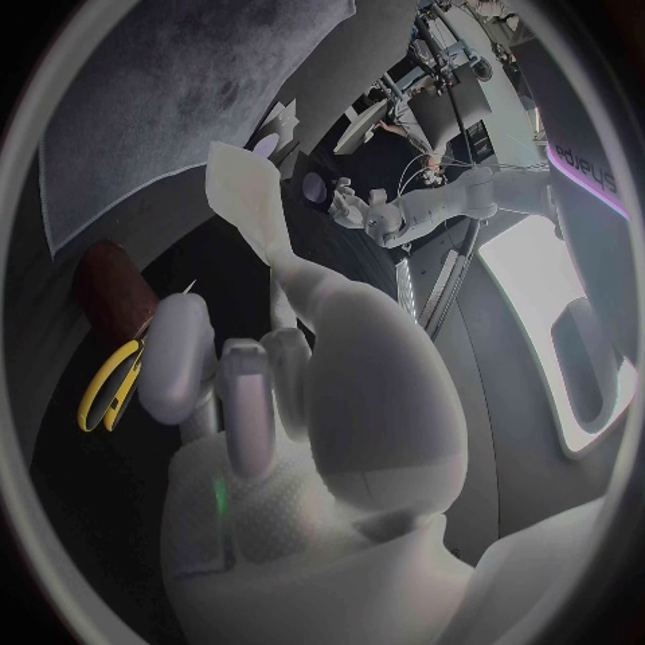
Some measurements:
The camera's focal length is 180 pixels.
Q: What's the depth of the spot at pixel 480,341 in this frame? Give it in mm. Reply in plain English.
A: Looking through the camera, the spot at pixel 480,341 is about 1176 mm away.
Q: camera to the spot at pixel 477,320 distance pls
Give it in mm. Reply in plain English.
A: The spot at pixel 477,320 appears at a camera distance of 1265 mm.
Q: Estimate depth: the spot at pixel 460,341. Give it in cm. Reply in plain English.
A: The spot at pixel 460,341 lies at roughly 133 cm from the camera.
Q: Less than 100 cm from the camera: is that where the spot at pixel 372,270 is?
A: No.
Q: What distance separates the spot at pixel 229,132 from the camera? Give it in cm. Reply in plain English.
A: From where the picture was taken, the spot at pixel 229,132 is about 20 cm away.
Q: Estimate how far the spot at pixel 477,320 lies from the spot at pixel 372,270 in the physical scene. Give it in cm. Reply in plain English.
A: Going straight from the spot at pixel 372,270 to the spot at pixel 477,320 covers 116 cm.
